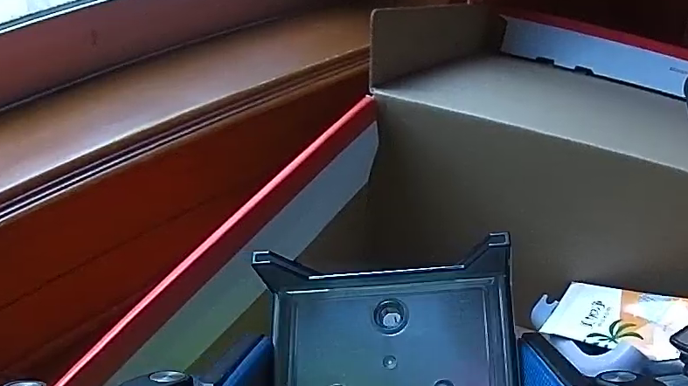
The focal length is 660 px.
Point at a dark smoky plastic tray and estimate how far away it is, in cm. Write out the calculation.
Location: (393, 366)
Opposite edges: (274, 367), (516, 348)
Size in the image = sqrt((516 - 274)^2 + (367 - 348)^2) = 243 px
True size: about 5.4 cm
Depth = focal length * true size / size in the image = 660 * 5.4 / 243 = 14.7 cm
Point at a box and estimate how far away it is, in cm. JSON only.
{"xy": [471, 138], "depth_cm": 31.8}
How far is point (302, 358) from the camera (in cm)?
14.2
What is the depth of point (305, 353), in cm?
14.3
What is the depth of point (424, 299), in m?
0.148
